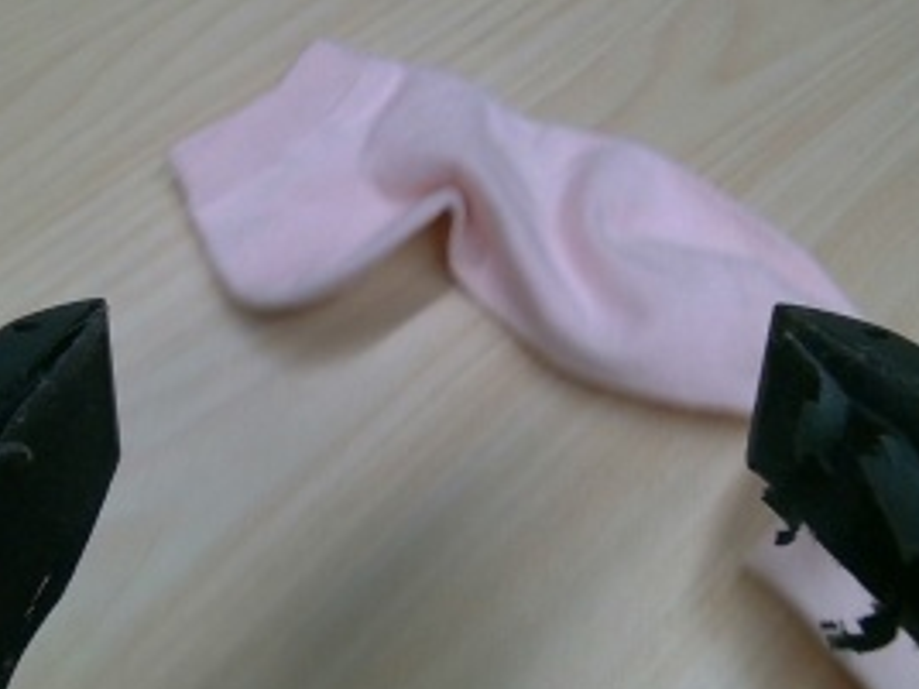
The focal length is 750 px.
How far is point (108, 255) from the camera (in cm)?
19.1
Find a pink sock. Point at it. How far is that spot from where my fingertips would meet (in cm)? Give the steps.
Where the fingertips would meet: at (430, 348), depth ≈ 11.4 cm
Pink sock: at (625, 269), depth ≈ 17.5 cm
Ahead = object depth − fingertip depth = 17.5 − 11.4 = 6.1 cm
Right of the fingertips ≈ 5.1 cm
Down from the fingertips ≈ -1.4 cm
Distance = √(ahead² + right² + down²) = √(6.1² + 5.1² + (-1.4)²) = 8.1 cm
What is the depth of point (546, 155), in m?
0.21
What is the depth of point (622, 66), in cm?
22.8
